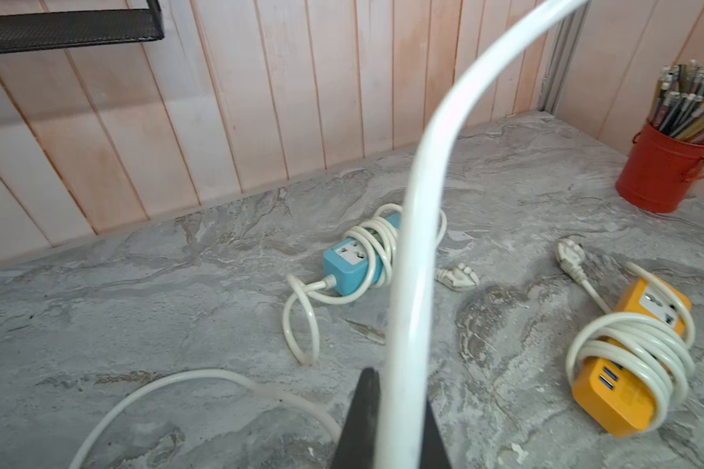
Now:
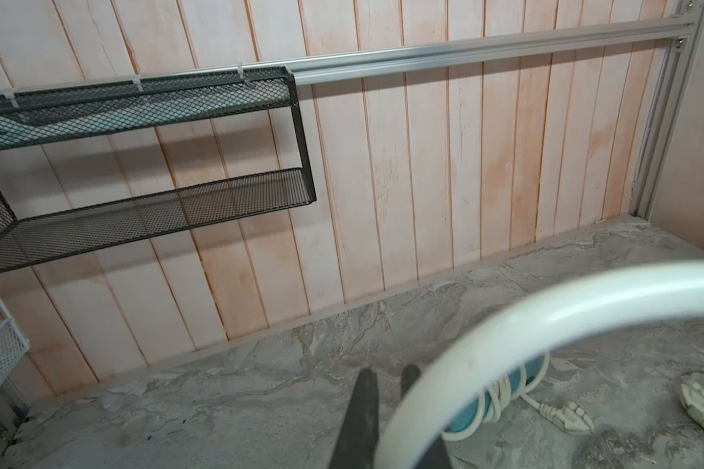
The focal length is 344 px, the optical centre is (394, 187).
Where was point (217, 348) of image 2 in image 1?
[80, 242]
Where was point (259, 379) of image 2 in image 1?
[132, 269]
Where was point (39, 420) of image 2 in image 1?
out of view
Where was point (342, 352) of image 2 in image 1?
[233, 238]
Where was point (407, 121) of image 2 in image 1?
out of view
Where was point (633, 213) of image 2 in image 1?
[541, 108]
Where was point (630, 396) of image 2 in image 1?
[515, 257]
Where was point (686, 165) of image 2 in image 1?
[592, 57]
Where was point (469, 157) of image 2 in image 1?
[379, 30]
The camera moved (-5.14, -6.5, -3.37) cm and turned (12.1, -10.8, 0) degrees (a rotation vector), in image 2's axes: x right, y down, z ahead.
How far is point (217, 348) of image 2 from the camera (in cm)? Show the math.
Match in image 1: (80, 242)
Lens distortion: small, but non-square pixels can throw off triangulation
Depth ≈ 53.2 cm
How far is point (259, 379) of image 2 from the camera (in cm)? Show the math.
Match in image 1: (132, 269)
Lens distortion: small, but non-square pixels can throw off triangulation
Depth ≈ 48.0 cm
